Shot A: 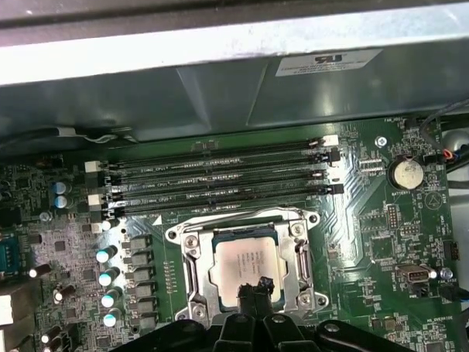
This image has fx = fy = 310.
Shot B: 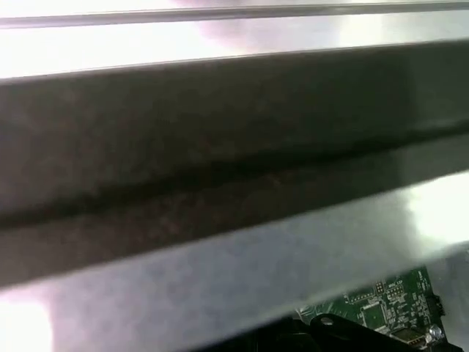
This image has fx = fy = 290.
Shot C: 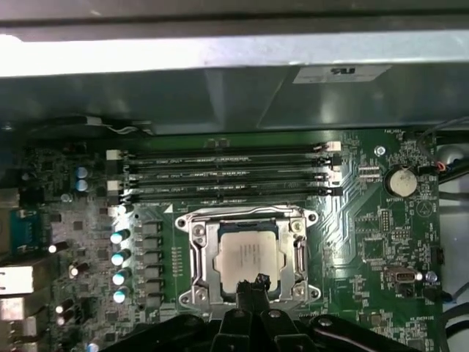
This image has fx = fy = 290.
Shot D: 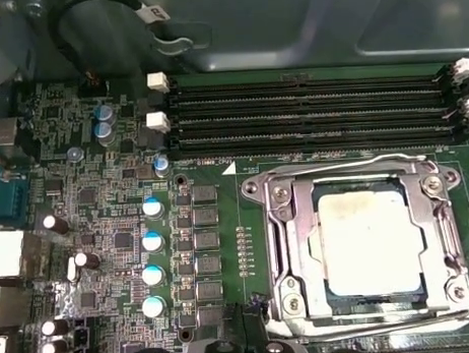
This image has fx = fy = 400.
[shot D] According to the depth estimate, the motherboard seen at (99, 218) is 7.1in from the camera.
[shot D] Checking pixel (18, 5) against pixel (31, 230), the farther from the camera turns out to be pixel (31, 230).
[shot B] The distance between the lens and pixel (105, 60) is 7.2in.
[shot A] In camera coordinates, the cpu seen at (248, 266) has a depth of 7.8in.
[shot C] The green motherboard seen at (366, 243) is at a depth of 8.4in.
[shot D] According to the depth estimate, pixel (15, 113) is 7.6in from the camera.
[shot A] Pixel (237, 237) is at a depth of 7.9in.
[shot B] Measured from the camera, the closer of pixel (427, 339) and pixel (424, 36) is pixel (427, 339).
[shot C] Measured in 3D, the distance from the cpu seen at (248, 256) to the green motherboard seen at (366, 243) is 3.5in.
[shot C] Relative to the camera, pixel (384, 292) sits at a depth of 8.5in.
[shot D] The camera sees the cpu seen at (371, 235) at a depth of 7.0in.
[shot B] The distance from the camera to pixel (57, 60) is 6.9in.
